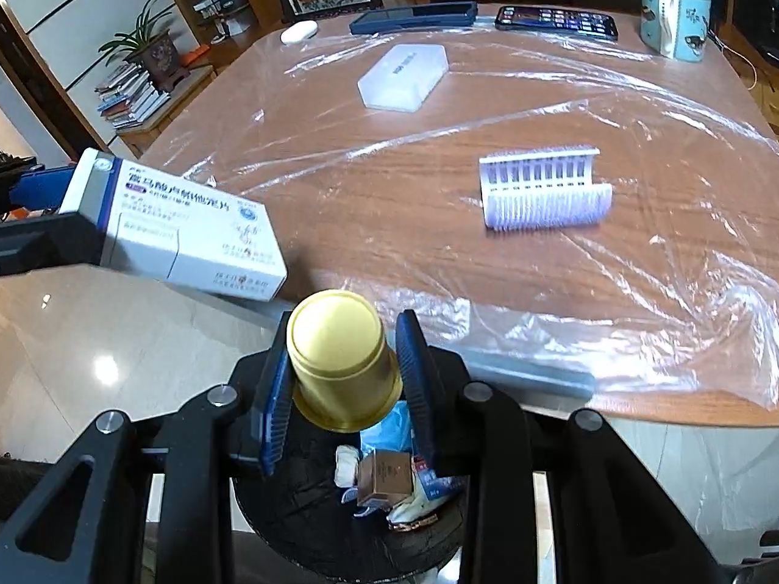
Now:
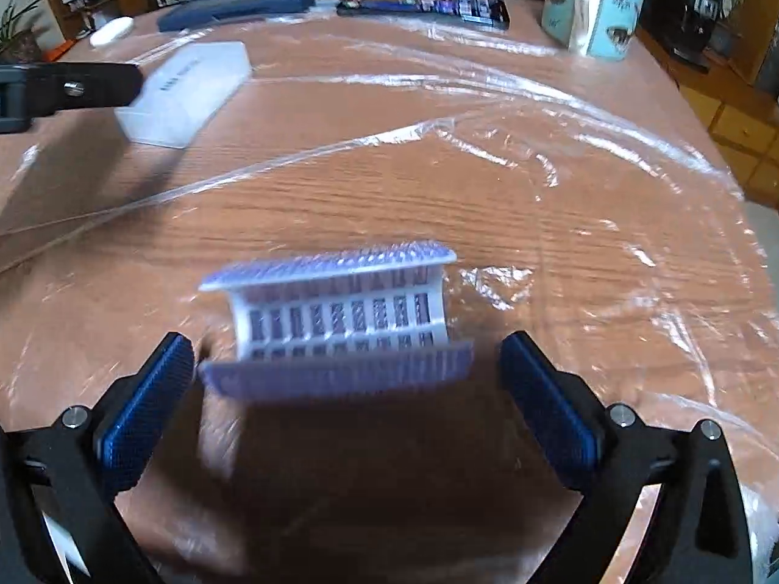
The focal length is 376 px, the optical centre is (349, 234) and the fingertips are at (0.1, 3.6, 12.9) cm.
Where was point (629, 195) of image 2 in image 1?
[698, 148]
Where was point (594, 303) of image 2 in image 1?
[675, 201]
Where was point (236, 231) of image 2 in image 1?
[466, 157]
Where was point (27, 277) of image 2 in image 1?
[298, 189]
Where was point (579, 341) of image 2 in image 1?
[667, 218]
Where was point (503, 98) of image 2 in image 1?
[616, 89]
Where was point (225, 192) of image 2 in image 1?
[454, 137]
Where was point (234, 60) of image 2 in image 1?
[439, 58]
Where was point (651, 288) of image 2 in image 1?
[712, 199]
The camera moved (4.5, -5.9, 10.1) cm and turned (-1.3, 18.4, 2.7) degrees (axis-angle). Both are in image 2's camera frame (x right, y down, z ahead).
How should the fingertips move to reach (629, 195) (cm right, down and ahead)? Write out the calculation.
Match in image 1: (698, 148)
Lens distortion: too large to triangulate
Estimated depth ≈ 14.5 cm
Right of the camera ≈ 13.7 cm
Down from the camera ≈ -1.9 cm
From the fingertips = (right, down, depth) − fingertips = (13.7, -1.9, 14.5) − (0.1, 3.6, 12.9) = (13.6, -5.5, 1.6) cm
Between the fingers? no
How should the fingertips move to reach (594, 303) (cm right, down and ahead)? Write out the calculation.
Match in image 1: (675, 201)
Lens distortion: too large to triangulate
Estimated depth ≈ 11.8 cm
Right of the camera ≈ 9.2 cm
Down from the camera ≈ 2.6 cm
From the fingertips = (right, down, depth) − fingertips = (9.2, 2.6, 11.8) − (0.1, 3.6, 12.9) = (9.1, -1.0, -1.1) cm
Between the fingers? no
